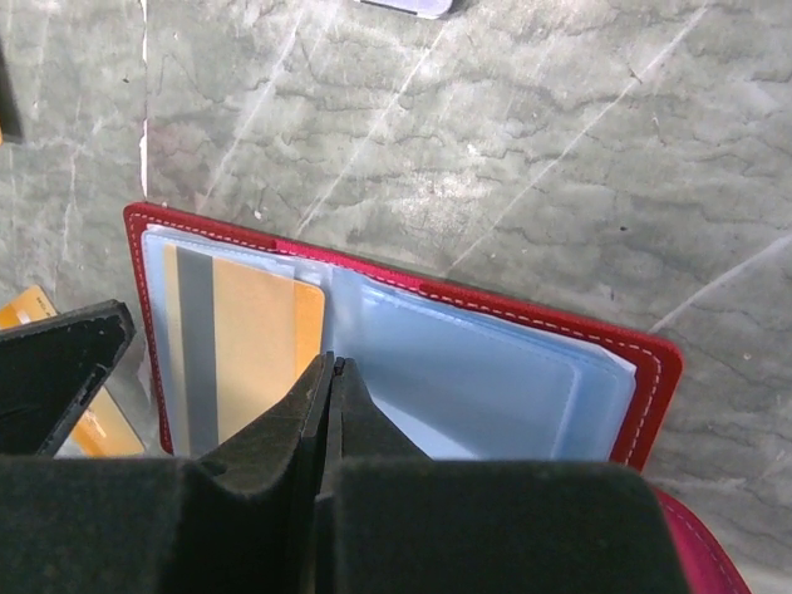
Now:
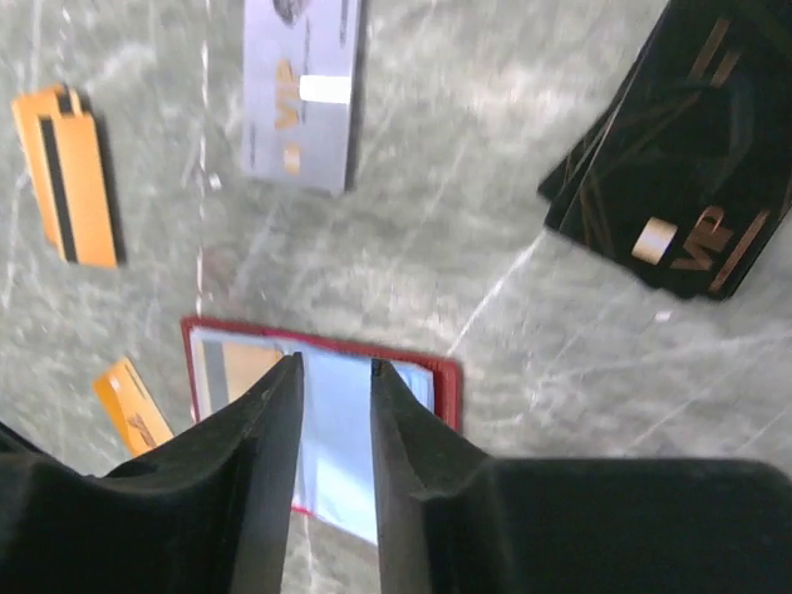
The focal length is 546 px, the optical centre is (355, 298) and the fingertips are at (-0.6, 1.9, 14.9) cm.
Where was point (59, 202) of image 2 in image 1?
out of view
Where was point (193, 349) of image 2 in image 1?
[146, 277]
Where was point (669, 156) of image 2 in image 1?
out of view
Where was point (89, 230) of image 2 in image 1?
out of view
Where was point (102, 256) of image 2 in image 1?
out of view
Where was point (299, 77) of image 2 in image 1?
out of view
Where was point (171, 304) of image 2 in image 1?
[99, 214]
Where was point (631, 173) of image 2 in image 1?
out of view
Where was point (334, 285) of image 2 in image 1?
[398, 209]
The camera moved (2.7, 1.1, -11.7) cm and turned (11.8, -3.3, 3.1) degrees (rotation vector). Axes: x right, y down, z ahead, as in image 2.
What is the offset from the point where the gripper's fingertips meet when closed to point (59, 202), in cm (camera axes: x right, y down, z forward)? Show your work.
In image 1: out of view, so can't triangulate
Estimated depth ≈ 32.5 cm
Right of the camera = (x - centre x) · depth / focal length = (59 - 355) · 32.5 / 546 = -17.6 cm
Down from the camera = (y - centre y) · depth / focal length = (202 - 298) · 32.5 / 546 = -5.7 cm
From the fingertips = (right, down, depth) - fingertips = (-17.6, -5.7, 32.5) - (-0.6, 1.9, 14.9) = (-17.0, -7.6, 17.6) cm
Between the fingers? no
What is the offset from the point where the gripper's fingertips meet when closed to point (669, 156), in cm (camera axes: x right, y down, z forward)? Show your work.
In image 1: out of view, so can't triangulate
Estimated depth ≈ 16.5 cm
Right of the camera = (x - centre x) · depth / focal length = (669 - 355) · 16.5 / 546 = 9.5 cm
Down from the camera = (y - centre y) · depth / focal length = (156 - 298) · 16.5 / 546 = -4.3 cm
From the fingertips = (right, down, depth) - fingertips = (9.5, -4.3, 16.5) - (-0.6, 1.9, 14.9) = (10.1, -6.2, 1.6) cm
Between the fingers? no
